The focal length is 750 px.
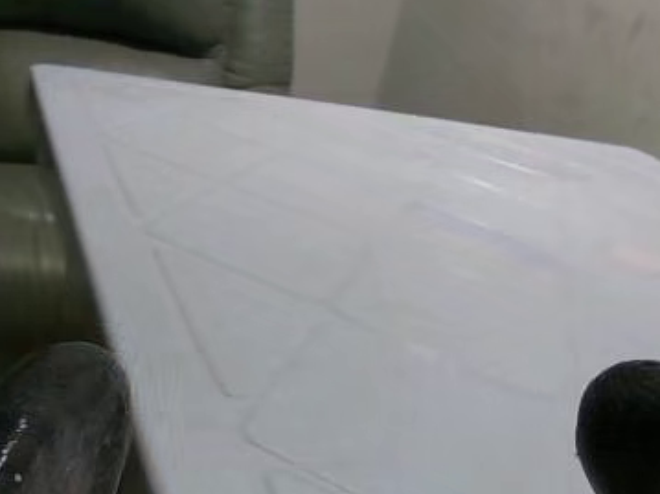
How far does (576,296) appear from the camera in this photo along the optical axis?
462 mm

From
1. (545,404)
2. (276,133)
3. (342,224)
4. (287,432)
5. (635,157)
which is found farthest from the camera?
(635,157)

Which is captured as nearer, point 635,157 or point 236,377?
point 236,377

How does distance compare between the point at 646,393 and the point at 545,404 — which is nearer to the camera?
the point at 646,393

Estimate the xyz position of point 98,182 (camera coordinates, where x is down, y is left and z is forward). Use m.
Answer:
(-0.039, 0.140, 0.458)

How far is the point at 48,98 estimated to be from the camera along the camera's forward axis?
61.3cm

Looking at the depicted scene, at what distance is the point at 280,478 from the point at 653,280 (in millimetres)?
383

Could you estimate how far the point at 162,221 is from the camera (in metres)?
0.42

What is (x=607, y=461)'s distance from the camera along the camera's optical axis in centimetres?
9.7

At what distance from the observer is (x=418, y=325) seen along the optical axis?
14.45 inches

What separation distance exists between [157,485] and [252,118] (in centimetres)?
51.8

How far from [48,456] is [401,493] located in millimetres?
188

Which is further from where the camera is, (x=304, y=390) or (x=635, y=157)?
(x=635, y=157)

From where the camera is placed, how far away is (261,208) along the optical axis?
1.572ft

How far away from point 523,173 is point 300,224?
1.148ft

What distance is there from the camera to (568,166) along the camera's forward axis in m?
0.81

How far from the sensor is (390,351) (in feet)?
1.10

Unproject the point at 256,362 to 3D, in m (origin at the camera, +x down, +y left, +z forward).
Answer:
(0.046, 0.029, 0.299)

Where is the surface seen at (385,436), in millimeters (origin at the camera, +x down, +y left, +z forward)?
(69, -20, 271)

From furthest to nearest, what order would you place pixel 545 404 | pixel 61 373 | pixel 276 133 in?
pixel 276 133 > pixel 545 404 > pixel 61 373

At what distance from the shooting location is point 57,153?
0.50m

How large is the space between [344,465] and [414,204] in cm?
33.3

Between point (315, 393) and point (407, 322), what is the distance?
9.5 cm
